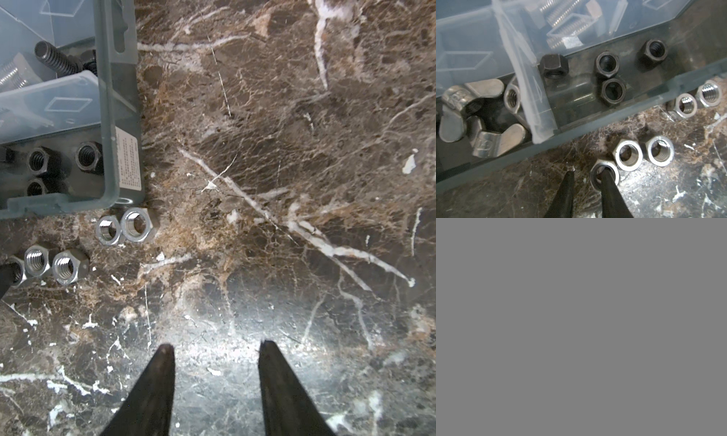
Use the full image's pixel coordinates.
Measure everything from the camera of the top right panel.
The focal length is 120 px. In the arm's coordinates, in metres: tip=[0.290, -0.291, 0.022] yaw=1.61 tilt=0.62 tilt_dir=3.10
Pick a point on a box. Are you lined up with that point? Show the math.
Box: pixel (504, 160)
Where the gripper would land if lowered vertically: (585, 172)
Offset right in the image ≈ -0.041 m
Offset up in the image ≈ 0.022 m
Image right, in the arm's axes = (cos(yaw), sin(yaw)) = (cos(1.61), sin(1.61)) = (-0.039, 0.999)
Image up, in the arm's axes = (-sin(yaw), cos(yaw)) = (-0.999, -0.039)
Move = offset right * image right + offset up * image up = -0.041 * (-0.039, 0.999) + 0.022 * (-0.999, -0.039) = (-0.020, -0.042) m
New position = tip + move = (0.290, -0.291) + (-0.020, -0.042) = (0.270, -0.333) m
Distance to move = sqrt((-0.020)^2 + (-0.042)^2) = 0.047 m
Lined up (within 0.02 m)? 0.047 >= 0.02, so no
